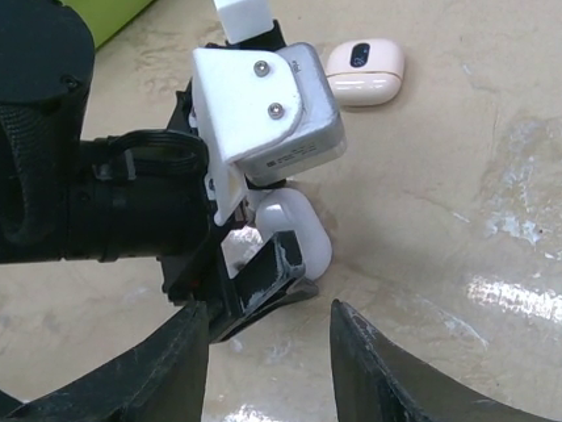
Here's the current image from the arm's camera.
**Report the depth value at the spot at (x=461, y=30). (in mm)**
351 millimeters

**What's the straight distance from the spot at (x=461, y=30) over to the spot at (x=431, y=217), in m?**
0.129 meters

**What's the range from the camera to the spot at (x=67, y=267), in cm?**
43.8 centimeters

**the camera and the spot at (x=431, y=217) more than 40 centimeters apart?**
No

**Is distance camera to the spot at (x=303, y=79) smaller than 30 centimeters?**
Yes

